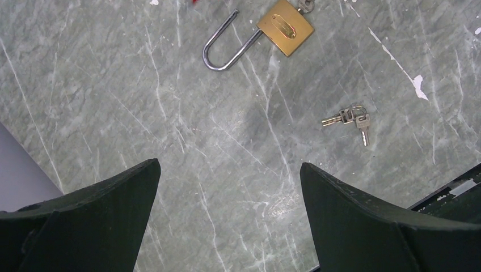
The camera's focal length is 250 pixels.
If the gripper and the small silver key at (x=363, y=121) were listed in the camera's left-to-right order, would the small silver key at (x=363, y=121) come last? Yes
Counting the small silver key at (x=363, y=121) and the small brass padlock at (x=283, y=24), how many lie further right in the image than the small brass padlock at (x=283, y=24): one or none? One
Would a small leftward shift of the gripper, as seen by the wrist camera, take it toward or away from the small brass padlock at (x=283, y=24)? Away from
